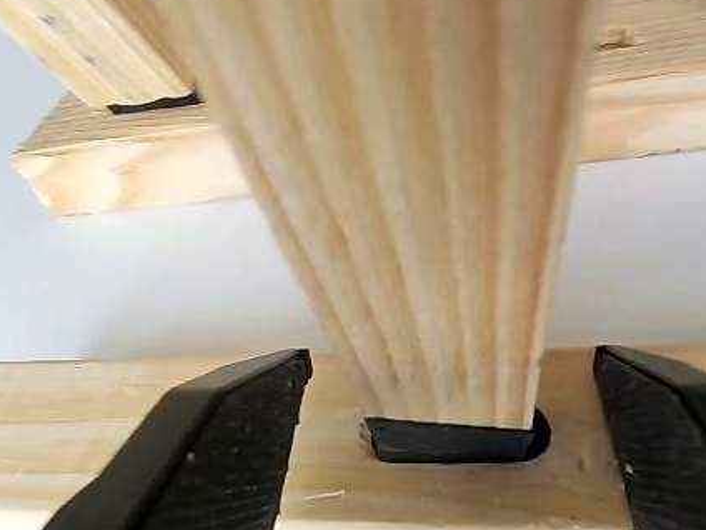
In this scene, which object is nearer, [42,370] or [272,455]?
[272,455]

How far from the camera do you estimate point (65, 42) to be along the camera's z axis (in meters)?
0.19

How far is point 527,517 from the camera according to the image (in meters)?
0.08

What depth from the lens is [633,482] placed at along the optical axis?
0.232ft

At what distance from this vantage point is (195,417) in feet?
0.22

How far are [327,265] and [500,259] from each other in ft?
0.08

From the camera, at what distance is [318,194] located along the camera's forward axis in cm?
6.5

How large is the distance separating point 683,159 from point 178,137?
0.17 m

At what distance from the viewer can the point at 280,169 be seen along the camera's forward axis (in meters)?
0.06

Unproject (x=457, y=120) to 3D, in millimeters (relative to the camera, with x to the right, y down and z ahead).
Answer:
(11, -15, 54)

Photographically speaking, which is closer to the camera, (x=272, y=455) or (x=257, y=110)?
(x=257, y=110)

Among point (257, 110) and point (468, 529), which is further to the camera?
point (468, 529)

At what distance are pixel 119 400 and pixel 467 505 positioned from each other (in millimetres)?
86

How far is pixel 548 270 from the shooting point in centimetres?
6.3

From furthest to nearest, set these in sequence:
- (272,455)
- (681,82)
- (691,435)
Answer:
(681,82)
(272,455)
(691,435)

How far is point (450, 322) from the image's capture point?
73 mm

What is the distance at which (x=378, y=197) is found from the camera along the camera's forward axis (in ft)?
0.20

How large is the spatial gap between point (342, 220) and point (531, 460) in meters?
0.06

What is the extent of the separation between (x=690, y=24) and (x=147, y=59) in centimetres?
17.2

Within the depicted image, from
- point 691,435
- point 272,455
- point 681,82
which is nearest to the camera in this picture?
point 691,435

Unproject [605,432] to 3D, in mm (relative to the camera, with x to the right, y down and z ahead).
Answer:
(45, 30, 83)

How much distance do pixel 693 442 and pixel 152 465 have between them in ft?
0.22

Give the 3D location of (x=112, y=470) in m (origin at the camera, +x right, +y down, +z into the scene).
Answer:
(-0.028, 0.024, 0.062)
